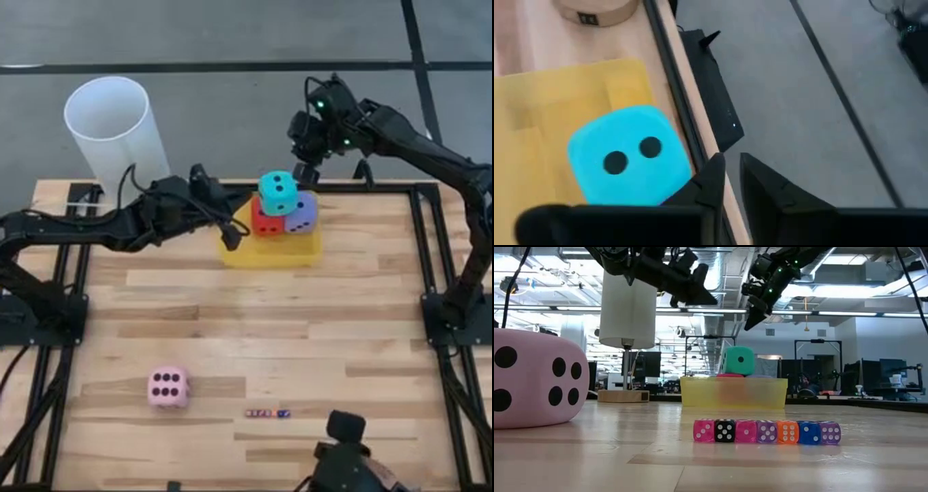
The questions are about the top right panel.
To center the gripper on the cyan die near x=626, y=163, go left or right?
Left, I think.
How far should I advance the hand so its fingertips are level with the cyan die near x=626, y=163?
It's 47 mm.
